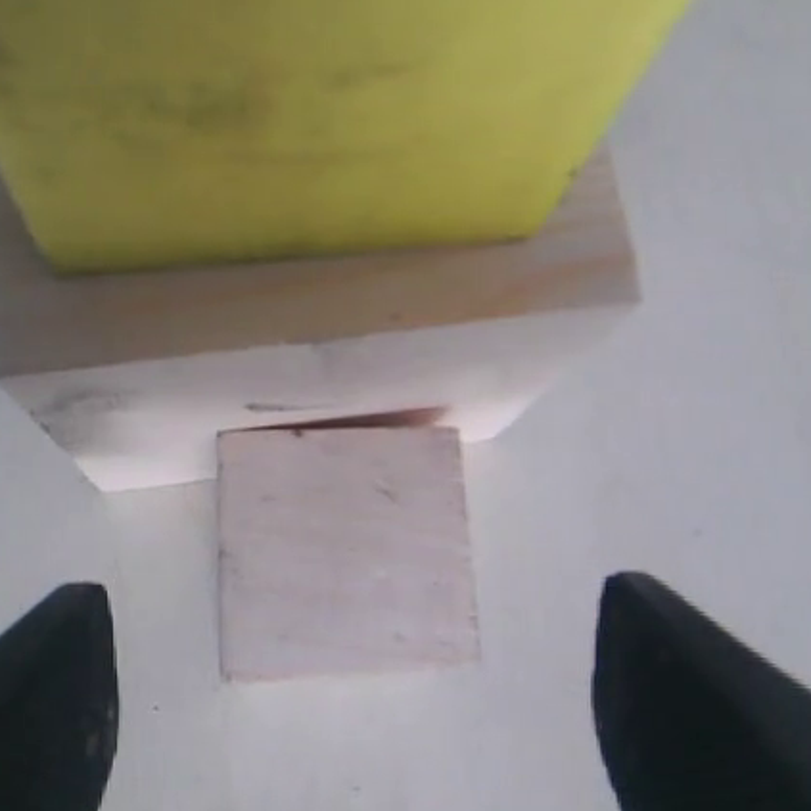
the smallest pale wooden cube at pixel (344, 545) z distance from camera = 0.145 meters
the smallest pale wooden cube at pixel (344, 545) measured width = 0.038 meters
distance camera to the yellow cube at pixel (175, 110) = 0.083 meters
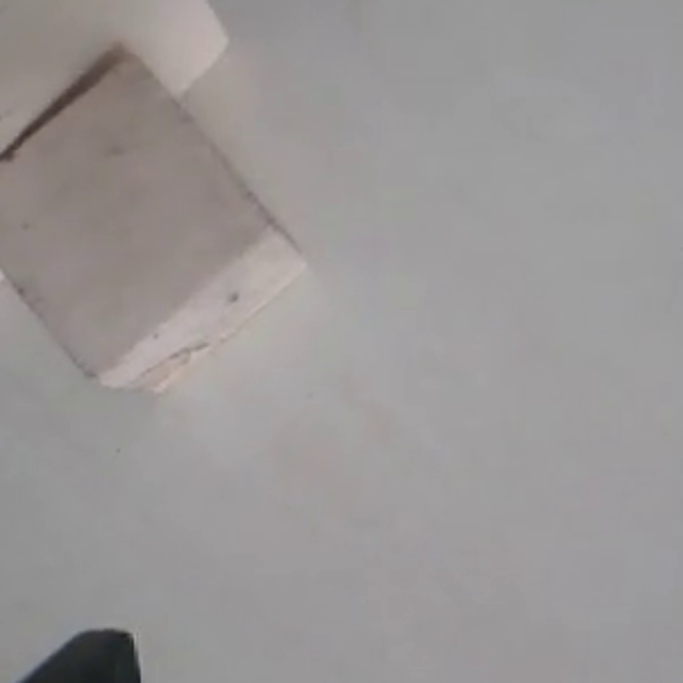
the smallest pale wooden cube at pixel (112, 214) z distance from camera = 0.183 meters
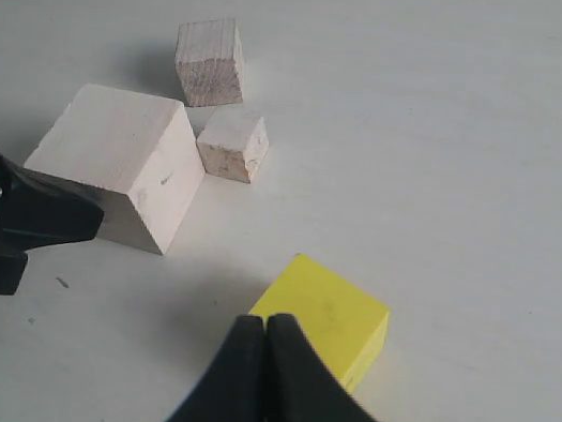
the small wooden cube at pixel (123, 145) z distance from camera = 0.342 meters
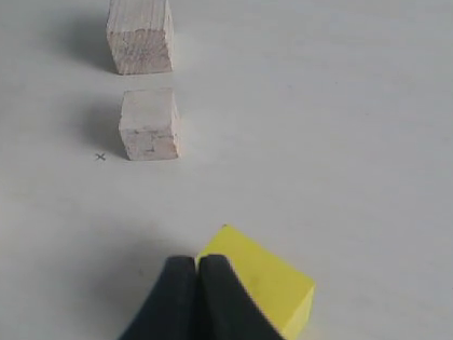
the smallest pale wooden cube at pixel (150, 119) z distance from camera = 0.389 meters
